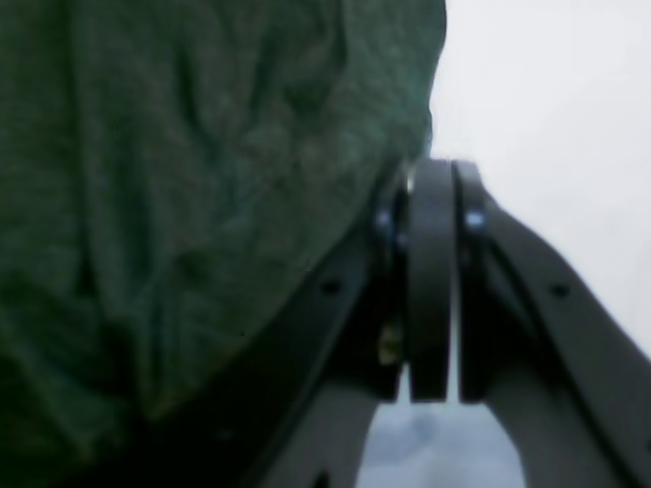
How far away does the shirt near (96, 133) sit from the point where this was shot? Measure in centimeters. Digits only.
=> 16.0
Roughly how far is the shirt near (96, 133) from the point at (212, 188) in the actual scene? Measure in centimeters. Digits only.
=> 3.2
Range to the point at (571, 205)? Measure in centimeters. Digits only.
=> 15.8
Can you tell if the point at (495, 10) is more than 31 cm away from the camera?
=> No
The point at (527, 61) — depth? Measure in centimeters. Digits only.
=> 15.1
